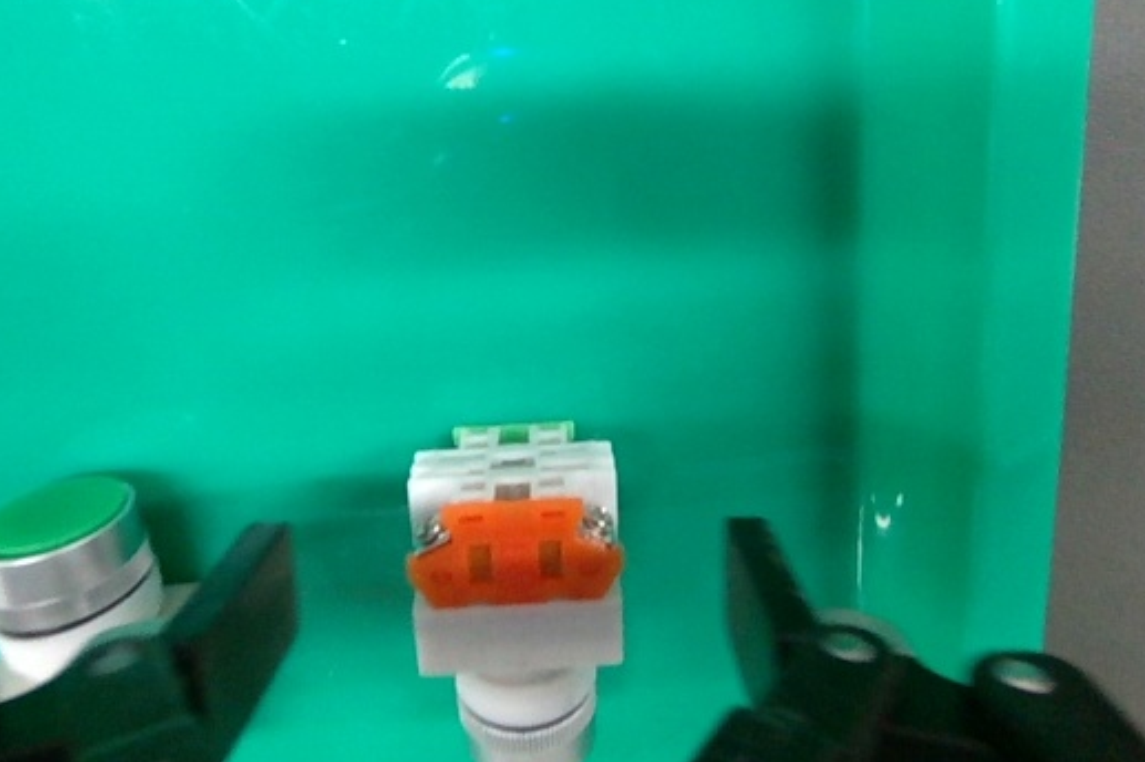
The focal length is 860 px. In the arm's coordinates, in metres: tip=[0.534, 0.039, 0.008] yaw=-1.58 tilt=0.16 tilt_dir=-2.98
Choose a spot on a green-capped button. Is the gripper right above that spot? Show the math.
Green-capped button: at (63, 512)
Spot straight below the gripper: (510, 586)
Gap right in the picture: about -0.082 m
Gap up in the picture: about 0.018 m
Picture right, in the arm's axes = (cos(yaw), sin(yaw)) = (cos(-1.58), sin(-1.58)) = (-0.009, -1.000)
Picture up, in the arm's axes = (-sin(yaw), cos(yaw)) = (1.000, -0.009)
Move = gap right * picture right + gap up * picture up = -0.082 * (-0.009, -1.000) + 0.018 * (1.000, -0.009) = (0.019, 0.082) m
Target = tip + move = (0.534, 0.039) + (0.019, 0.082) = (0.553, 0.121) m
Distance to move = sqrt(0.019^2 + 0.082^2) = 0.084 m
Lined up (within 0.02 m)? 0.084 >= 0.02, so no
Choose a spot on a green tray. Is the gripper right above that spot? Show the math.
Green tray: at (339, 91)
Spot straight below the gripper: (510, 586)
Gap right in the picture: about -0.027 m
Gap up in the picture: about 0.094 m
Picture right, in the arm's axes = (cos(yaw), sin(yaw)) = (cos(-1.58), sin(-1.58)) = (-0.009, -1.000)
Picture up, in the arm's axes = (-sin(yaw), cos(yaw)) = (1.000, -0.009)
Move = gap right * picture right + gap up * picture up = -0.027 * (-0.009, -1.000) + 0.094 * (1.000, -0.009) = (0.094, 0.026) m
Target = tip + move = (0.534, 0.039) + (0.094, 0.026) = (0.628, 0.065) m
Distance to move = sqrt(0.094^2 + 0.026^2) = 0.098 m
Lined up (within 0.02 m)? 0.098 >= 0.02, so no
